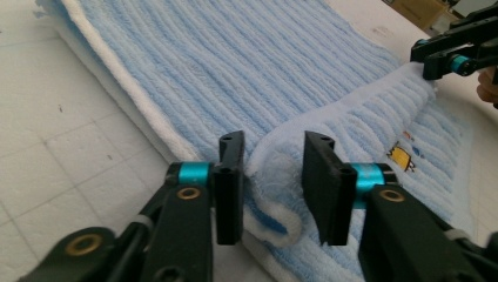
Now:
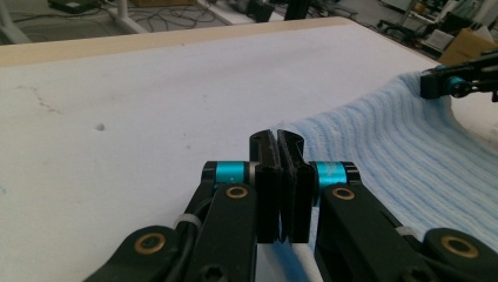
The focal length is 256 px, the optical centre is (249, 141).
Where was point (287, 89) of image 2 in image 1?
out of view
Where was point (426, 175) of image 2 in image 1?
[292, 38]
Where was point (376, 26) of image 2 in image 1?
out of view
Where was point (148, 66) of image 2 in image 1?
out of view
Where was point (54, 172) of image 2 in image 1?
out of view
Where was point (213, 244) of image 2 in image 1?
on the gripper
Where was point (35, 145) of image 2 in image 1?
out of view
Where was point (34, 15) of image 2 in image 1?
out of view
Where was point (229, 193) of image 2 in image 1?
on the gripper
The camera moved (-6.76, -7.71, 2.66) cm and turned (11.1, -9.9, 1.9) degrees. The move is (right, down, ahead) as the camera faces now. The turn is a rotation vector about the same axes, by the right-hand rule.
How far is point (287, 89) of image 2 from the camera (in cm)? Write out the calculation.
In image 1: out of view, so can't triangulate
Estimated depth ~ 26.0 cm
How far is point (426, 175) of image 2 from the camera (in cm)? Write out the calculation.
In image 1: (292, 38)
Lens distortion: small
With the camera's turn undone = (292, 38) rotated by (-11.1, 9.9, -1.9) degrees = (333, 87)
Shift in x = 333 - 426 = -93 px
Pixels from centre = 333 - 249 = 84 px
Depth = (focal length * move right - pixels from centre * move ahead) / shift = (256 * (-6.76) - 84 * 2.66) / (-93) = (-1730.56 - 223.44) / (-93) = -1954 / (-93) = 21.0 cm
